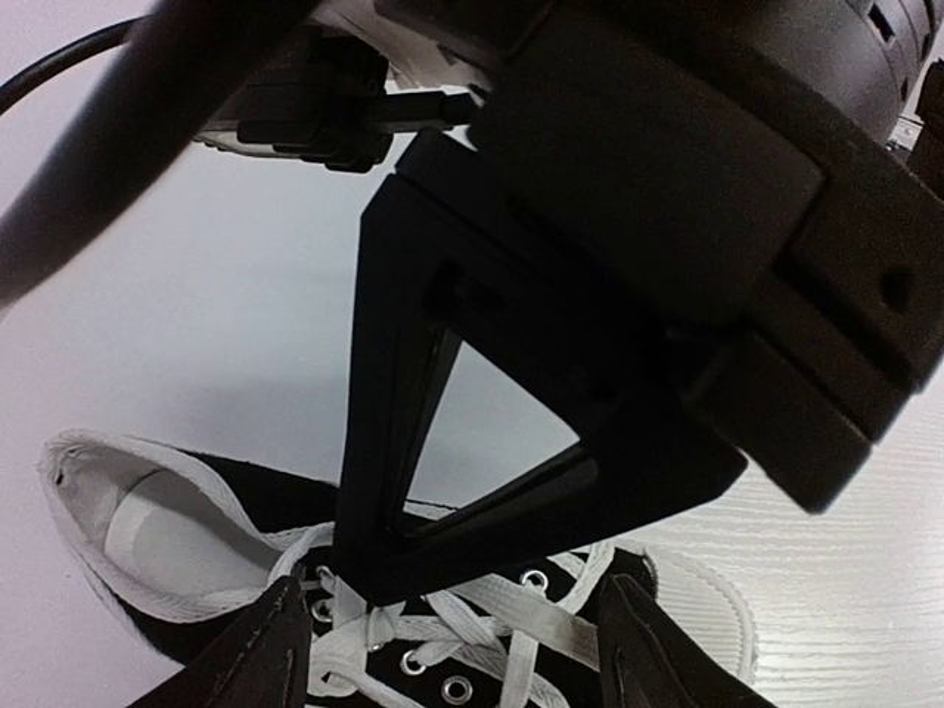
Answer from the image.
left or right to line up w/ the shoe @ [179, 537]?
left
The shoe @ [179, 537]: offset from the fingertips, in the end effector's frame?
105 mm left; 46 mm down; 51 mm forward
